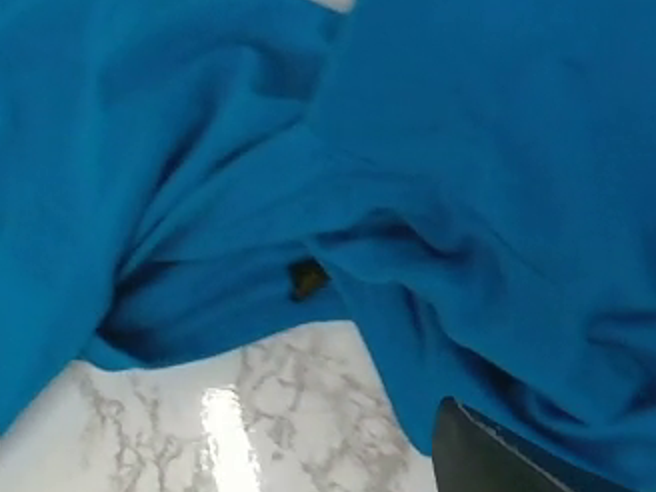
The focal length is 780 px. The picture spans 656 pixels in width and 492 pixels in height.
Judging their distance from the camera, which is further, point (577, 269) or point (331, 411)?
point (331, 411)

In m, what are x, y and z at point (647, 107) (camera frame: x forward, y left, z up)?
(0.279, -0.104, 0.045)

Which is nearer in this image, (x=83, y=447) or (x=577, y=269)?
(x=577, y=269)

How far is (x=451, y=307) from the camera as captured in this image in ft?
0.850

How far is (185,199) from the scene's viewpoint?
0.933 feet

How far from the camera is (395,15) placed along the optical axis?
29.8cm

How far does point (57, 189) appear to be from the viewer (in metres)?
0.299

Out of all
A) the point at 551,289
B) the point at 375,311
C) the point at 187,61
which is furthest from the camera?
the point at 187,61

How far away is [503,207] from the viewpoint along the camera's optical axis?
10.55 inches

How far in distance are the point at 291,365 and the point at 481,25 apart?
140 mm

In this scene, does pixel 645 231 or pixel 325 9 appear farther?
pixel 325 9

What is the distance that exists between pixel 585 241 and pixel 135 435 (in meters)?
0.184

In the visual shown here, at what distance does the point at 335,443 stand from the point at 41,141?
0.551ft

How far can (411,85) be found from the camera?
11.33 inches

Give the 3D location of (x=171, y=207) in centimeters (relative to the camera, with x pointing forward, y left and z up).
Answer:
(28.3, 5.7, 1.4)

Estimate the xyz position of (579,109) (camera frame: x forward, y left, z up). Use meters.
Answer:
(0.283, -0.084, 0.046)

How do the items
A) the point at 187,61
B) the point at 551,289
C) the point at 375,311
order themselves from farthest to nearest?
the point at 187,61
the point at 375,311
the point at 551,289

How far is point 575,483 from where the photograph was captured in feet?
0.341

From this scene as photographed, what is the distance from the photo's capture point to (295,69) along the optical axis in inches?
11.85

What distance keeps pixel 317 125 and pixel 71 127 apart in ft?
0.329

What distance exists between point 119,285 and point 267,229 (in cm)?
6.4

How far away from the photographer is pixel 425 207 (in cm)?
27.1

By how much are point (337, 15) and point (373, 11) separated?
1.4 centimetres
